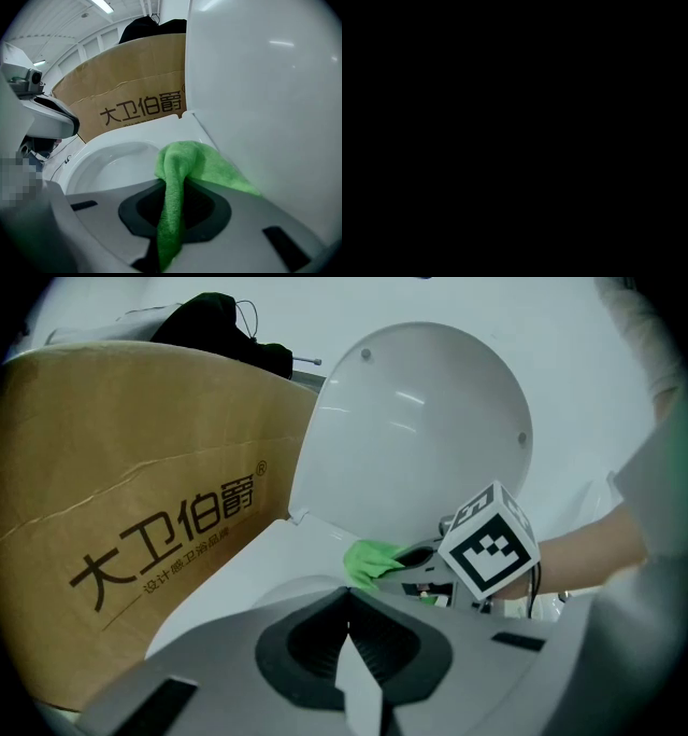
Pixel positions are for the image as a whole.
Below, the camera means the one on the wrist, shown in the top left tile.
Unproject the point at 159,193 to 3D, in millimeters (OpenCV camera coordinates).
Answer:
(-12, 56, 77)

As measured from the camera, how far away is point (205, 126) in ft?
0.510

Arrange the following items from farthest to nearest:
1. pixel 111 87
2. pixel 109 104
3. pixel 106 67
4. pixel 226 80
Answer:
pixel 109 104, pixel 111 87, pixel 106 67, pixel 226 80

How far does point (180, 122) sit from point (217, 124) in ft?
0.338

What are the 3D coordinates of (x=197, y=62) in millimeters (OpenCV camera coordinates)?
(45, -133, 125)

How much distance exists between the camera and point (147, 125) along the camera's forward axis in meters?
0.248

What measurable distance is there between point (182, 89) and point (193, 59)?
165 mm

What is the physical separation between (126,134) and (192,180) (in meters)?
0.215

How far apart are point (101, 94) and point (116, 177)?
30.7cm

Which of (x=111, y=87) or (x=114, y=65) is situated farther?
(x=111, y=87)

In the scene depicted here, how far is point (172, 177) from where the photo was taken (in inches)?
3.55

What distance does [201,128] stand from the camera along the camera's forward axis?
0.166 m

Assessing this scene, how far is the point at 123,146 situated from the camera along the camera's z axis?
233 millimetres

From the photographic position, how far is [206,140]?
5.65 inches

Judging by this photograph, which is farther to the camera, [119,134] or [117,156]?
[117,156]

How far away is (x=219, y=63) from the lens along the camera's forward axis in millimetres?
74

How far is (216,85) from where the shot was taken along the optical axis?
9.4cm

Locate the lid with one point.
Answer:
(268, 93)
